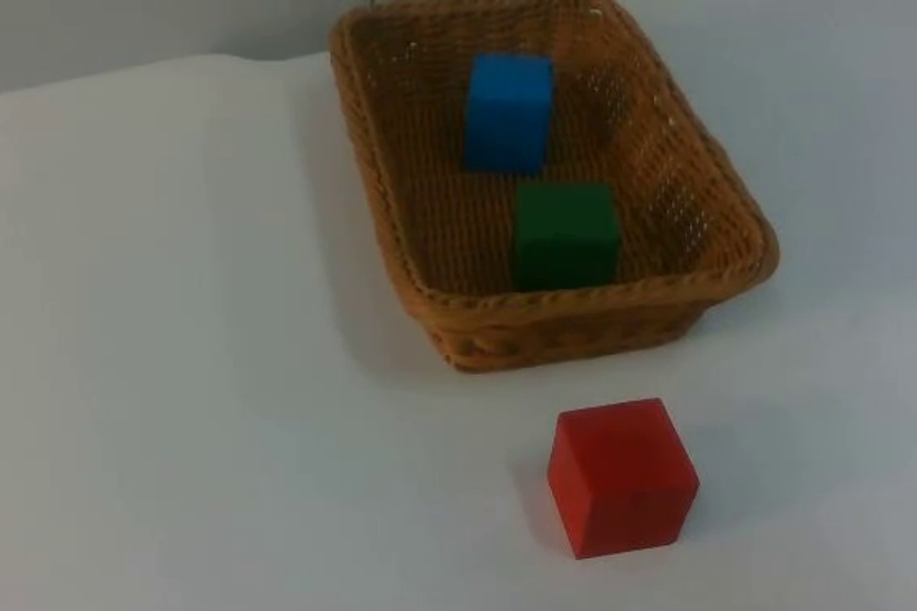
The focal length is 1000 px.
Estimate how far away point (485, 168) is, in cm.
62.7
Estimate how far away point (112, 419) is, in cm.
51.0
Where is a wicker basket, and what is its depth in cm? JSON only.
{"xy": [433, 314], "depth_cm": 47.4}
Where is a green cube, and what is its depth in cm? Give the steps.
Position in the image: (567, 235)
Edge pixels: (513, 236), (620, 236)
Span in pixels = 620 − 513 = 107 px
True span ≈ 5.3 cm
Depth = focal length × true span ÷ span in pixels = 1000 × 5.3 ÷ 107 = 49.5 cm
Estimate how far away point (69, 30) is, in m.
0.682
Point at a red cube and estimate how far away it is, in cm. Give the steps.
Position in the image: (622, 477)
Edge pixels: (610, 405), (634, 549)
Span in pixels = √((634 − 610)² + (549 − 405)²) = 146 px
True span ≈ 6.7 cm
Depth = focal length × true span ÷ span in pixels = 1000 × 6.7 ÷ 146 = 45.9 cm
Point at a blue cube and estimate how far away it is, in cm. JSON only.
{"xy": [506, 112], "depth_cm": 59.5}
